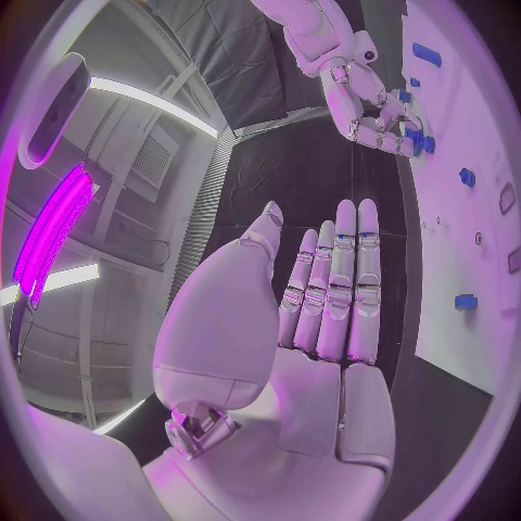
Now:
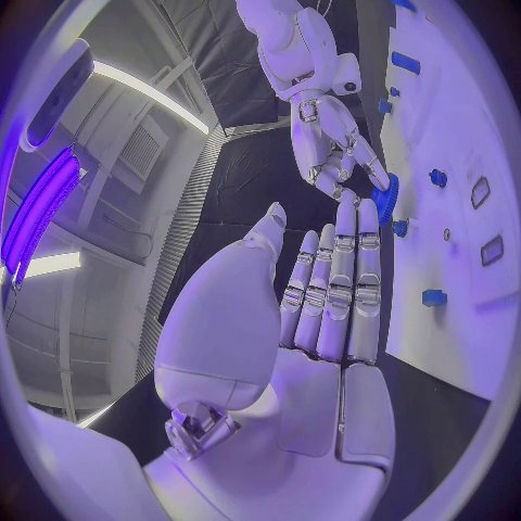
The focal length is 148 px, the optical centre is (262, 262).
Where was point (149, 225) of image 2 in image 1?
[165, 232]
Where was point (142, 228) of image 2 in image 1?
[159, 235]
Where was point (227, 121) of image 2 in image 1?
[236, 122]
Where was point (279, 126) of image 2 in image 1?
[289, 122]
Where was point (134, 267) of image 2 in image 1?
[152, 274]
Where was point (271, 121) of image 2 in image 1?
[281, 117]
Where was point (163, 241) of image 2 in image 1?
[180, 247]
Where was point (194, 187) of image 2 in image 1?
[208, 191]
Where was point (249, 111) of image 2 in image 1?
[257, 110]
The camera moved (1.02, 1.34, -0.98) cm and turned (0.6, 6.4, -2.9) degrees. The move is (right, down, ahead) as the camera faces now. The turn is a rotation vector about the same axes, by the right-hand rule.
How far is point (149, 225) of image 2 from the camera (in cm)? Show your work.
In image 1: (165, 232)
Lens distortion: too large to triangulate
Estimated depth ≈ 172.1 cm
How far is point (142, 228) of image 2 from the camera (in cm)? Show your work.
In image 1: (159, 235)
Lens distortion: too large to triangulate
Estimated depth ≈ 176.7 cm
